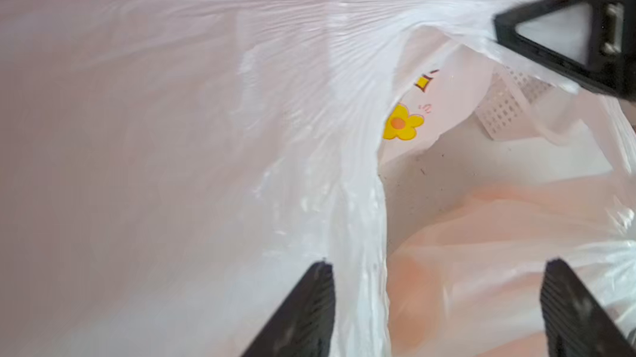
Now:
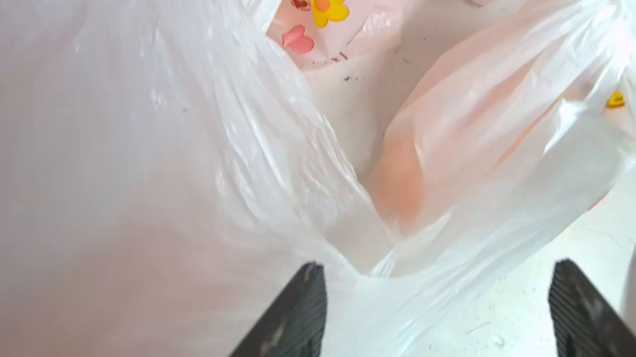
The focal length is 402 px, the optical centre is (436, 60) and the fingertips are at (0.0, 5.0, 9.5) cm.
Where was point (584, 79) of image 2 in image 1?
[615, 306]
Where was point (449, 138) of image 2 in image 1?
[476, 298]
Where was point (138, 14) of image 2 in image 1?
[322, 160]
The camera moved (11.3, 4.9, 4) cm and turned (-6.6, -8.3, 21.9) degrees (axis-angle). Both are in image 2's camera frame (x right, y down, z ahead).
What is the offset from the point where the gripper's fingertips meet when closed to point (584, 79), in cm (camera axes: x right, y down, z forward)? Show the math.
Match in image 1: (615, 306)
Lens distortion: small
Without the rotation = (615, 306) rotated by (6.6, 8.3, -21.9) degrees = (753, 170)
Shift in x = 753 - 584 = 169 px
Pixels from centre = 753 - 436 = 317 px
Depth = (focal length * move right - pixels from centre * move ahead) / shift = (402 * 11.3 - 317 * 4) / 169 = (4542.6 - 1268) / 169 = 3274.6 / 169 = 19.4 cm
Right of the camera = (x - centre x) * depth / focal length = (584 - 436) * 19.4 / 402 = 7.1 cm
Down from the camera = (y - centre y) * depth / focal length = (79 - 60) * 19.4 / 402 = 0.9 cm
Offset = (right, down, depth) - fingertips = (7.1, 0.9, 19.4) - (0.0, 5.0, 9.5) = (7.1, -4.1, 9.9) cm
Would the fingertips close on that exact spot? no
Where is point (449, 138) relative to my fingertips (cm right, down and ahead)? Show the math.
Match in image 1: (476, 298)
Lens distortion: small
Without the rotation = (476, 298) rotated by (6.6, 8.3, -21.9) degrees = (608, 206)
Shift in x = 608 - 449 = 159 px
Pixels from centre = 608 - 436 = 172 px
Depth = (focal length * move right - pixels from centre * move ahead) / shift = (402 * 11.3 - 172 * 4) / 159 = (4542.6 - 688) / 159 = 3854.6 / 159 = 24.2 cm
Right of the camera: about 0.8 cm
Down from the camera: about 4.4 cm
Offset = (right, down, depth) - fingertips = (0.8, 4.4, 24.2) - (0.0, 5.0, 9.5) = (0.8, -0.6, 14.7) cm
Would the fingertips close on that exact spot? no
